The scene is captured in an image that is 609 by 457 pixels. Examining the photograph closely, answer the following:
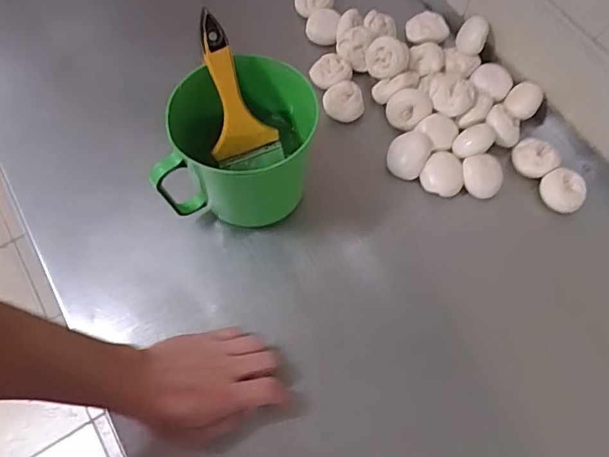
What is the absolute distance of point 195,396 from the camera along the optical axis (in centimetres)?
45.9

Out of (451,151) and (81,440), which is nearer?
(451,151)

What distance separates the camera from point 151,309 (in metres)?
0.544

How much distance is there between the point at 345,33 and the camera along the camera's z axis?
68.4cm

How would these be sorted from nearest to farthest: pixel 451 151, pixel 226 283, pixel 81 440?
pixel 226 283
pixel 451 151
pixel 81 440

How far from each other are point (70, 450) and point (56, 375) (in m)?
1.022

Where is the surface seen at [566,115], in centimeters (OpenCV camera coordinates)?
(33.4, -14.5, 64.5)

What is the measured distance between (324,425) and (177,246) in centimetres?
25.1

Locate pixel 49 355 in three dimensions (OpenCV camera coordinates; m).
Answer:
(-0.214, 0.106, 0.424)

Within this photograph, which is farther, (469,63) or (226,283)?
(469,63)

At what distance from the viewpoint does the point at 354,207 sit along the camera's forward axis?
620mm

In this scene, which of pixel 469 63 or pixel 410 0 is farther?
pixel 410 0

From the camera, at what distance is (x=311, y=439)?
1.616ft

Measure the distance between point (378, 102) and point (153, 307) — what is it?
37.7cm

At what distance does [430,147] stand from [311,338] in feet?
0.879

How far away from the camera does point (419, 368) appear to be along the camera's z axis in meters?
0.529

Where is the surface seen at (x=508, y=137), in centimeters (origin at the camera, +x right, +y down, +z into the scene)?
(25.1, -11.3, 62.3)

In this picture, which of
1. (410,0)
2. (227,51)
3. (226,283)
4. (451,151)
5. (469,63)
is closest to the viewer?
(227,51)

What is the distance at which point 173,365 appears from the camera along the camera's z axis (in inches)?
18.85

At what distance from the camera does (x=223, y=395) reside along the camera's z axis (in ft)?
1.518

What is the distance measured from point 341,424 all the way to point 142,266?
275 millimetres

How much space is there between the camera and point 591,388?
626 millimetres

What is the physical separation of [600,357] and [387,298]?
11.57 inches
